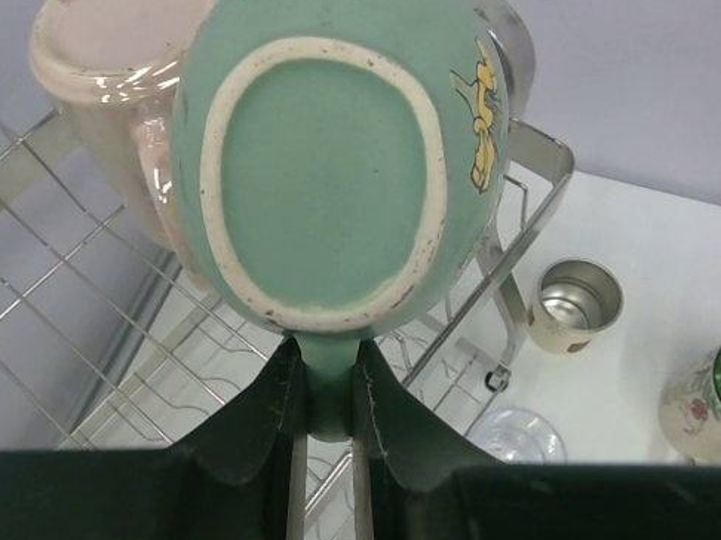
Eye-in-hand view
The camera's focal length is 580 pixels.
**How wide is the teal mug near (x=340, y=123), for grasping purposes, in mm?**
71

**For this image, determine the depth of the teal mug near (x=340, y=123). (in mm)**
93

**Taking depth into account, what's the distance between the teal mug near (x=340, y=123) and the beige cup near (x=113, y=31), in mm?**
166

